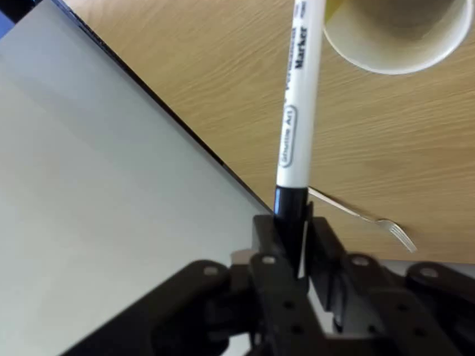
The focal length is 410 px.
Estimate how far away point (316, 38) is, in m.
0.15
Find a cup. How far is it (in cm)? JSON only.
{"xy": [394, 31], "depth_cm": 34.7}
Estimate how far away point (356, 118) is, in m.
0.52
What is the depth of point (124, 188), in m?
0.84
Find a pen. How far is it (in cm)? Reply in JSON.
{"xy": [287, 226], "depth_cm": 15.6}
